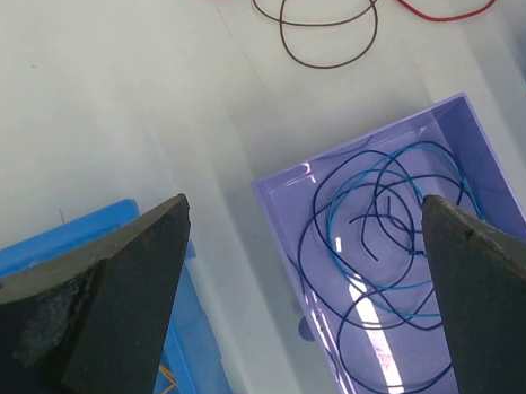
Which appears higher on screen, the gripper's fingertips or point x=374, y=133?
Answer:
point x=374, y=133
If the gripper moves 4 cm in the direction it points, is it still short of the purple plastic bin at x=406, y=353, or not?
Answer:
no
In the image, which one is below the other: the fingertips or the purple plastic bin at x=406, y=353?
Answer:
the purple plastic bin at x=406, y=353
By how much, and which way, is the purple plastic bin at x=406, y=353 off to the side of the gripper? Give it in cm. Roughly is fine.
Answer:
8 cm right
